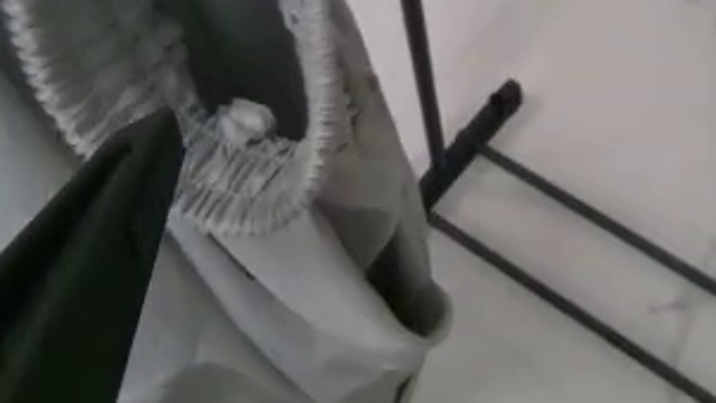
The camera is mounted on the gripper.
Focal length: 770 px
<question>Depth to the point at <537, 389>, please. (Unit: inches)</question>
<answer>40.3 in</answer>
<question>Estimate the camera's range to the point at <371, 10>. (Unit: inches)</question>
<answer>54.2 in</answer>
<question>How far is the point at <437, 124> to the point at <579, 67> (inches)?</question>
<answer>13.5 in</answer>
